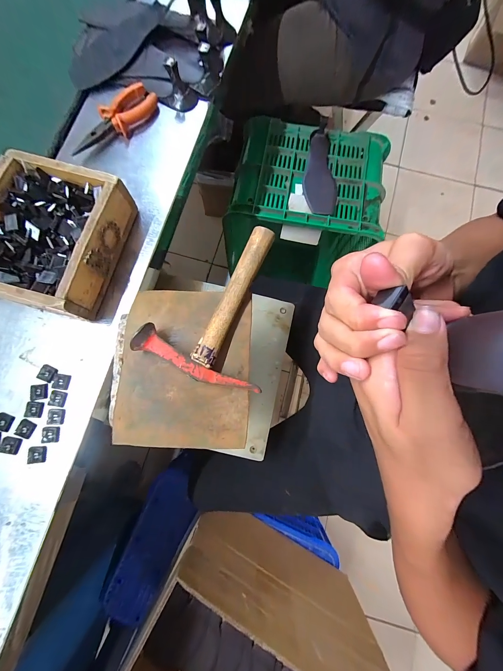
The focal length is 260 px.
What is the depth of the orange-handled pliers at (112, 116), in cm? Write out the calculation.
Edges: (72, 155), (156, 95)
Physical size across the view ≈ 15.8 cm
Apparent size = √((156 − 72)² + (155 − 95)²) = 103 px
Distance = focal length × physical size / apparent size = 260 × 15.8 / 103 = 39.9 cm
